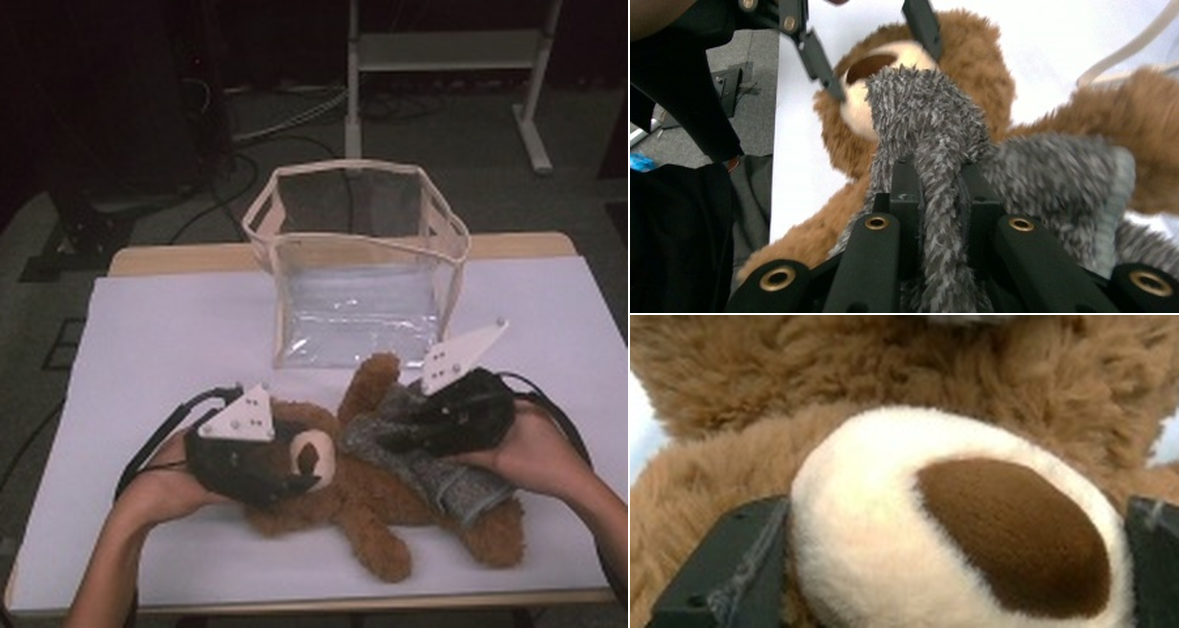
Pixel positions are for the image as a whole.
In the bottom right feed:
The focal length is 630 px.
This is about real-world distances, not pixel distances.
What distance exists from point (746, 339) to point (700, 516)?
69 mm

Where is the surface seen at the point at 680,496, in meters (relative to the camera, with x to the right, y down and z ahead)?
(-0.039, 0.004, 0.110)

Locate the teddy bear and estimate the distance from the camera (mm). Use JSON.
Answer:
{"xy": [720, 328], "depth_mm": 160}

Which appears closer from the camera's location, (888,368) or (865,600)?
(865,600)

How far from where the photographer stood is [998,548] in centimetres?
9.1

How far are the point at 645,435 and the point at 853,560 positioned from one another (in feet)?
0.62

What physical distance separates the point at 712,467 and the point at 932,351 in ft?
0.21

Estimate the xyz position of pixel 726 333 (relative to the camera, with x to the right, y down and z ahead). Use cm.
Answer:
(-4.5, -3.5, 16.0)

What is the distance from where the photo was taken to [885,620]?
0.297 ft

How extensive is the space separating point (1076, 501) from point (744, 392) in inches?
3.85

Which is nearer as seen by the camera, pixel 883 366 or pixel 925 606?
pixel 925 606

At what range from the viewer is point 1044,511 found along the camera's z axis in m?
0.09

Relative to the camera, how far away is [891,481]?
0.10 meters

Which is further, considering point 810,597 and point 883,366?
point 883,366

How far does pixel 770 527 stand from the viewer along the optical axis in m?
0.09

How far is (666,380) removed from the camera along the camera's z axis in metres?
0.17

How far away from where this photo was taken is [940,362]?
15.3 centimetres

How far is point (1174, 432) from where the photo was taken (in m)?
0.24
